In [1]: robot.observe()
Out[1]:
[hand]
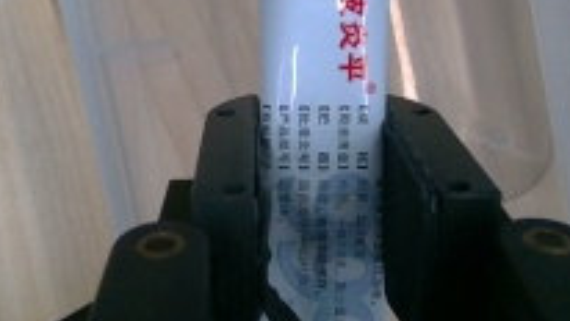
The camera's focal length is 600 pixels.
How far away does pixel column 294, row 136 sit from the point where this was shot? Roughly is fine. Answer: 9 cm.
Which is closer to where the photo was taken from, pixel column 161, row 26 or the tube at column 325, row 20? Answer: The tube at column 325, row 20.
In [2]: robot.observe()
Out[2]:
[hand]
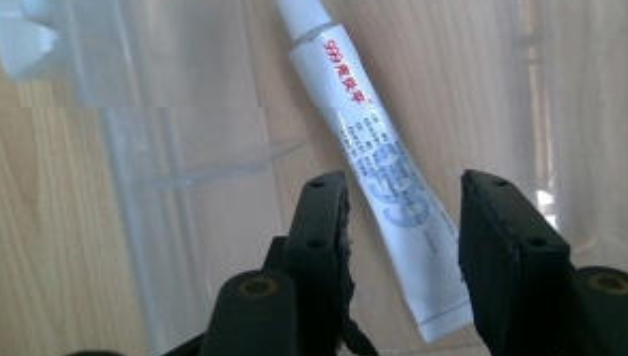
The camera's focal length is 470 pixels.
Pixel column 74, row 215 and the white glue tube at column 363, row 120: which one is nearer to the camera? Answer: The white glue tube at column 363, row 120.
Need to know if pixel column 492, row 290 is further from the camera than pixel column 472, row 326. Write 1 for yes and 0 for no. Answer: 0
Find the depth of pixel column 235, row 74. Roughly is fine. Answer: 18 cm.
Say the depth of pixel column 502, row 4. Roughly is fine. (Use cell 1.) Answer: 26 cm.
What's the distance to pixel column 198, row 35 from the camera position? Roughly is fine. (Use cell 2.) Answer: 18 cm.
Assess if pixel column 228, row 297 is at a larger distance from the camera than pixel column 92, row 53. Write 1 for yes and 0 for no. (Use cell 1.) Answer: 0
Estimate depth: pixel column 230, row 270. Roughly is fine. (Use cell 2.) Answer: 19 cm.
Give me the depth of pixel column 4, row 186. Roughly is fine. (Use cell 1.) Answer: 24 cm.
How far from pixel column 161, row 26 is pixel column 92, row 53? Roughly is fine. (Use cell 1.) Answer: 3 cm.
